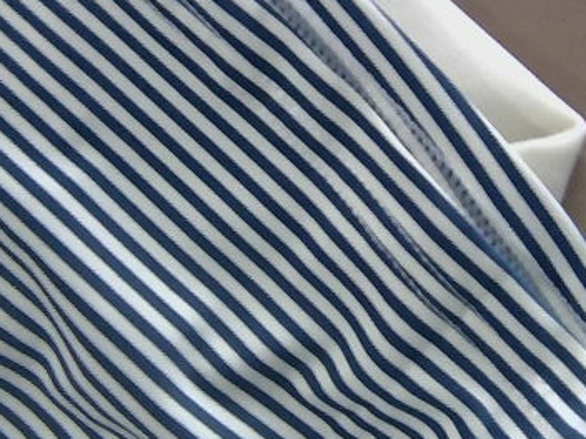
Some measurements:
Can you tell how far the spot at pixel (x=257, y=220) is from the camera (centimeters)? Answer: 19.0 centimeters
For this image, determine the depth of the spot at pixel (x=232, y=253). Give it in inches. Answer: 7.5 inches
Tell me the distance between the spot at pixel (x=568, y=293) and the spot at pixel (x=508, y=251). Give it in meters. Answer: 0.017 meters
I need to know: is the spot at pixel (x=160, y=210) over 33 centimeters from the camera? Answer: no
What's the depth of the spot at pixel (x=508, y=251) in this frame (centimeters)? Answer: 17.5 centimeters
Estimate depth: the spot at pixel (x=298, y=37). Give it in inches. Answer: 7.3 inches
